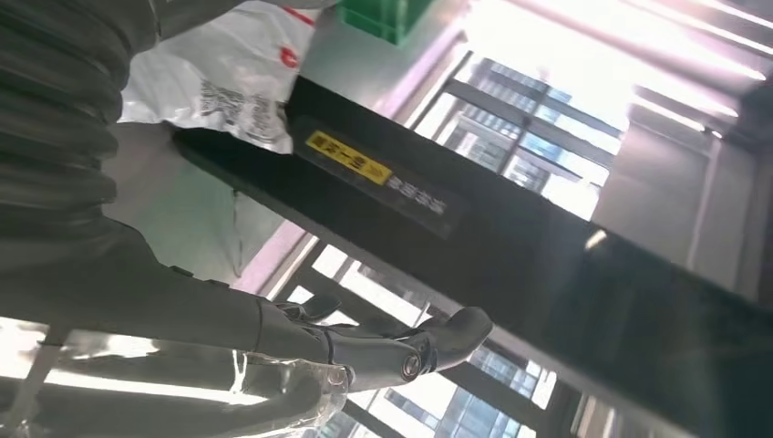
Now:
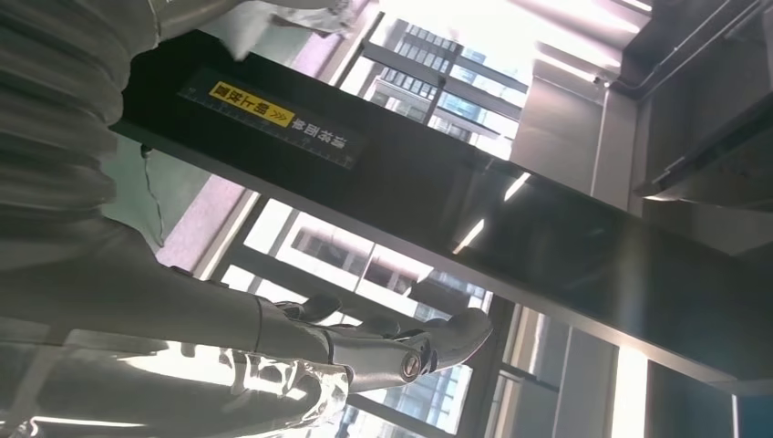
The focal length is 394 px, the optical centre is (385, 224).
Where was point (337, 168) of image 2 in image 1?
[433, 237]
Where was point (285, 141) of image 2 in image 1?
[379, 202]
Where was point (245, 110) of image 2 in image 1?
[340, 164]
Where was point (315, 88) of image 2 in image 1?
[417, 145]
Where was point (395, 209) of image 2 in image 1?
[496, 292]
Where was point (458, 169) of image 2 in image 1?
[573, 250]
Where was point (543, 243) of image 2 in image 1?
[681, 356]
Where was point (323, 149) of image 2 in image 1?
[419, 212]
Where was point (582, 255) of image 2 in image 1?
[735, 380]
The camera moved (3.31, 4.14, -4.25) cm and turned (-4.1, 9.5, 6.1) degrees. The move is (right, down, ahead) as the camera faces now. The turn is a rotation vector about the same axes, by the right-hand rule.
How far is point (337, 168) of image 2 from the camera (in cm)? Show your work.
Match in image 1: (433, 237)
Lens distortion: small
Without the rotation = (433, 237) rotated by (4.1, -9.5, -6.1) degrees = (367, 207)
Disparity in y = 207 - 168 = 39 px
Pixels from centre = 207 - 224 = -17 px
Depth = (focal length * move down - pixels from centre * move ahead) / disparity = (394 * 4.14 - (-17) * (-4.25)) / 39 = (1631.16 - 72.25) / 39 = 1558.91 / 39 = 40.0 cm
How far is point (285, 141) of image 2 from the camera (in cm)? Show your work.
Match in image 1: (379, 202)
Lens distortion: small
Without the rotation = (379, 202) rotated by (4.1, -9.5, -6.1) degrees = (309, 177)
Disparity in y = 177 - 141 = 36 px
Pixels from centre = 177 - 224 = -47 px
Depth = (focal length * move down - pixels from centre * move ahead) / disparity = (394 * 4.14 - (-47) * (-4.25)) / 36 = (1631.16 - 199.75) / 36 = 1431.41 / 36 = 39.8 cm
